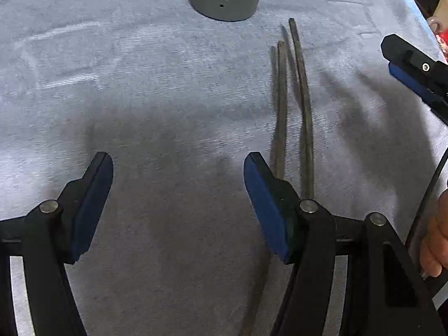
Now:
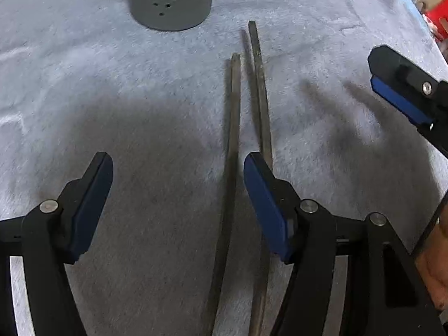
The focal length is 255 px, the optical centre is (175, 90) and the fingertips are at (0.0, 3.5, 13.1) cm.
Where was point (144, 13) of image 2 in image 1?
[205, 3]
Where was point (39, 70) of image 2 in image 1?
[110, 41]
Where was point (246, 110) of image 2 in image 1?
[289, 84]
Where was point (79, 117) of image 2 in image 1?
[152, 79]
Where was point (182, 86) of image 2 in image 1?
[239, 62]
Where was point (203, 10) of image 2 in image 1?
[252, 7]
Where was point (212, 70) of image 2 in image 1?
[261, 53]
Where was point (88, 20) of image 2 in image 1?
[152, 6]
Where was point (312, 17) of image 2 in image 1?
[336, 22]
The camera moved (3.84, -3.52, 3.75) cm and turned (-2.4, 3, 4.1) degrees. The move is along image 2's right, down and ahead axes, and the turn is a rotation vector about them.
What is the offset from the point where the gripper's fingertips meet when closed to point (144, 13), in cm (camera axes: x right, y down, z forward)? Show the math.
Match in image 1: (205, 3)
Lens distortion: too large to triangulate
Estimated depth ≈ 21.2 cm
Right of the camera ≈ -2.7 cm
Down from the camera ≈ -6.7 cm
Offset = (right, down, depth) − fingertips = (-2.7, -6.7, 21.2) − (0.0, 3.5, 13.1) = (-2.7, -10.2, 8.1) cm
Between the fingers? no
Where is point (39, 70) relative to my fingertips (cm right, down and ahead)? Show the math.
Match in image 1: (110, 41)
Lens distortion: too large to triangulate
Estimated depth ≈ 19.4 cm
Right of the camera ≈ -11.6 cm
Down from the camera ≈ -1.7 cm
Offset = (right, down, depth) − fingertips = (-11.6, -1.7, 19.4) − (0.0, 3.5, 13.1) = (-11.6, -5.2, 6.3) cm
Between the fingers? no
